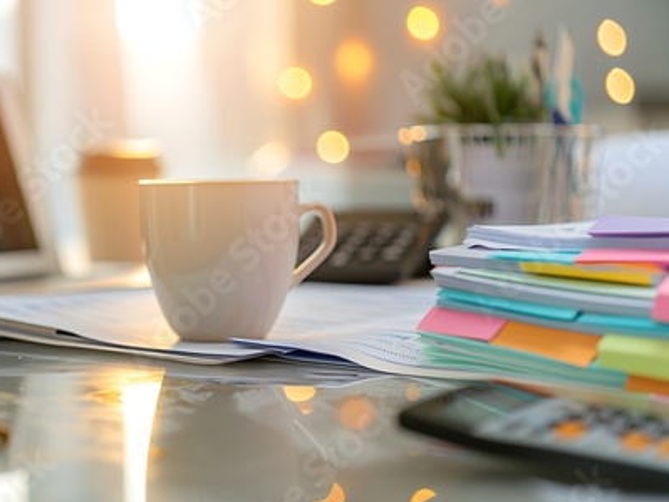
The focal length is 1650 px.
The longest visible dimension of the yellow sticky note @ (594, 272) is seven centimetres.
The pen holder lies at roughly one hundred thirty-three centimetres from the camera.
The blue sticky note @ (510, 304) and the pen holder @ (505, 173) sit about forty-five centimetres from each other.
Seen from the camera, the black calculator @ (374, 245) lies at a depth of one hundred thirty-five centimetres.
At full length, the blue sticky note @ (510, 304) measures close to eight centimetres.
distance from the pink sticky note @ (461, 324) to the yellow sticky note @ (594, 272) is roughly nine centimetres
